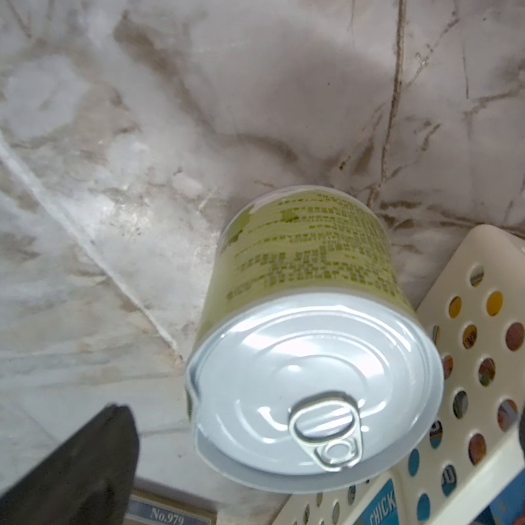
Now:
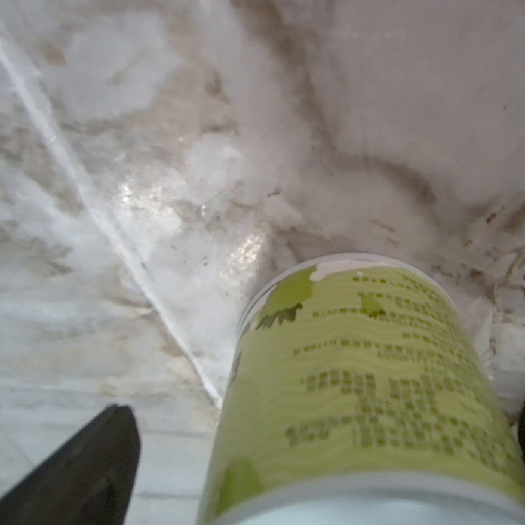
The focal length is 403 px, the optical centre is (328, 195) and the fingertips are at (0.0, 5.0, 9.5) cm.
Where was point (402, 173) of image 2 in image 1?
[268, 142]
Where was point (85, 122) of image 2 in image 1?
[28, 140]
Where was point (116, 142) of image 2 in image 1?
[53, 151]
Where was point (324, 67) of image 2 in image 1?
[192, 74]
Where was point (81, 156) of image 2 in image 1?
[30, 165]
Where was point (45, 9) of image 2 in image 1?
out of view
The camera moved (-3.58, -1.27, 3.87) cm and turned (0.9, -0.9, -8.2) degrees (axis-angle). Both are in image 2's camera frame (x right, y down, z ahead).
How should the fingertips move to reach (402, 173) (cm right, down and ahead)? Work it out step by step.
Match in image 1: (268, 142)
Lens distortion: small
Without the rotation = (268, 142) rotated by (-0.9, 0.9, 8.2) degrees = (282, 141)
Disparity in x = 282 − 402 = -120 px
Pixels from centre = 282 − 328 = -46 px
Depth = (focal length × move right − pixels from centre × move ahead) ÷ disparity = (403 × (-3.58) − (-46) × 3.87) ÷ (-120) = (-1442.74 − (-178.02)) ÷ (-120) = -1264.72 ÷ (-120) = 10.5 cm
Right of the camera = (x − centre x) × depth ÷ focal length = (402 − 328) × 10.5 ÷ 403 = 1.9 cm
Down from the camera = (y − centre y) × depth ÷ focal length = (173 − 195) × 10.5 ÷ 403 = -0.6 cm
From the fingertips = (right, down, depth) − fingertips = (1.9, -0.6, 10.5) − (0.0, 5.0, 9.5) = (1.9, -5.6, 1.0) cm
Between the fingers? no
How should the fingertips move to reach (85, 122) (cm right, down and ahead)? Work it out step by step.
Match in image 1: (28, 140)
Lens distortion: small
Without the rotation = (28, 140) rotated by (-0.9, 0.9, 8.2) degrees = (49, 106)
Disparity in x = 49 − 85 = -36 px
Pixels from centre = 49 − 328 = -279 px
Depth = (focal length × move right − pixels from centre × move ahead) ÷ disparity = (403 × (-3.58) − (-279) × 3.87) ÷ (-36) = (-1442.74 − (-1079.73)) ÷ (-36) = -363.01 ÷ (-36) = 10.1 cm
Right of the camera = (x − centre x) × depth ÷ focal length = (85 − 328) × 10.1 ÷ 403 = -6.1 cm
Down from the camera = (y − centre y) × depth ÷ focal length = (122 − 195) × 10.1 ÷ 403 = -1.8 cm
From the fingertips = (right, down, depth) − fingertips = (-6.1, -1.8, 10.1) − (0.0, 5.0, 9.5) = (-6.1, -6.8, 0.6) cm
Between the fingers? no
